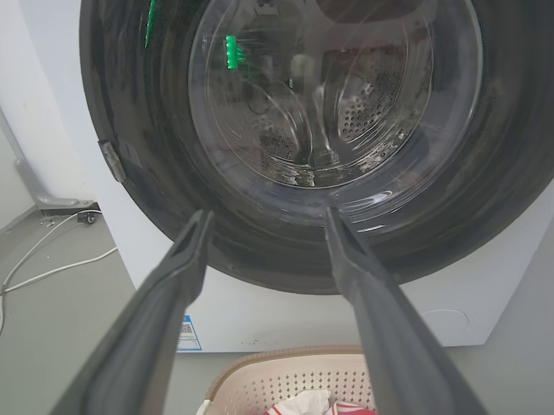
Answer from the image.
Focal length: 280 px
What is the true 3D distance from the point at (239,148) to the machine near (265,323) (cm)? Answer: 30.7
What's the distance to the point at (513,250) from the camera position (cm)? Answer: 39.5
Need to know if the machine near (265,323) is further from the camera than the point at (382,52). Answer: yes
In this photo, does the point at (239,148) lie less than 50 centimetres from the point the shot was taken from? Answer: yes
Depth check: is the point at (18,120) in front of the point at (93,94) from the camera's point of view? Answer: no
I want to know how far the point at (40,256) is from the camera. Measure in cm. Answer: 91.0
